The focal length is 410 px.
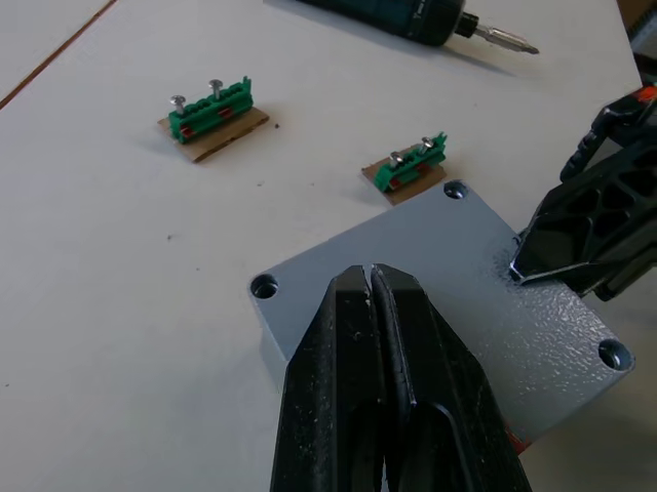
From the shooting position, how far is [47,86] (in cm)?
19.6

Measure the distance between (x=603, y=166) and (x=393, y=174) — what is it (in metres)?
0.095

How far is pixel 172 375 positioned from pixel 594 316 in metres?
0.135

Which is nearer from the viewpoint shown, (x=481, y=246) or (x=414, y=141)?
(x=481, y=246)

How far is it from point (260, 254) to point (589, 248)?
12.2cm

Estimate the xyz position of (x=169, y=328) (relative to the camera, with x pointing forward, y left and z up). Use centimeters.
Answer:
(15.1, 5.9, -3.1)

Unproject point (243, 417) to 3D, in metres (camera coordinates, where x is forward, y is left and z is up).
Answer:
(0.140, 0.029, -0.061)

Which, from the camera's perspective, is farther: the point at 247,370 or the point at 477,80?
the point at 477,80

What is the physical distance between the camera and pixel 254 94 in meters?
0.225

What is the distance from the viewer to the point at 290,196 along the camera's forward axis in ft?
0.646

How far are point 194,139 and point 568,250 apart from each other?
167 millimetres

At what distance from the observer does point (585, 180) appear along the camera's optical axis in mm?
126

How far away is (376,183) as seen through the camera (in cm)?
20.9

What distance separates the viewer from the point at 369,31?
0.280 m

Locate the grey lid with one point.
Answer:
(461, 267)

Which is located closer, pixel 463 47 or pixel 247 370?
pixel 247 370

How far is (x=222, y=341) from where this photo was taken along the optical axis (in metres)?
0.152

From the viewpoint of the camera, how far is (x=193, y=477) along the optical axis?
5.07 inches
